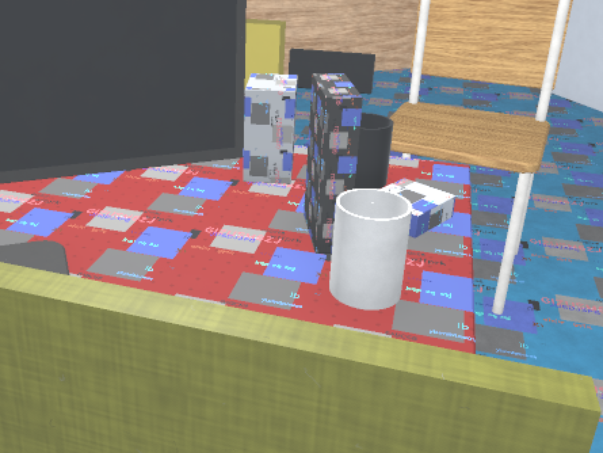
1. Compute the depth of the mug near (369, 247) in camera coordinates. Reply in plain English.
Roughly 23.8 inches.
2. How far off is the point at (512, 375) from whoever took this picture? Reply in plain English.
Around 10.9 inches.
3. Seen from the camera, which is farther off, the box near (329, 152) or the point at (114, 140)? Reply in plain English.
The box near (329, 152).
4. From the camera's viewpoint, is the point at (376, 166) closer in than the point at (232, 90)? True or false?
False
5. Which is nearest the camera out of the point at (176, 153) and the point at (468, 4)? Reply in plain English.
It's the point at (176, 153).
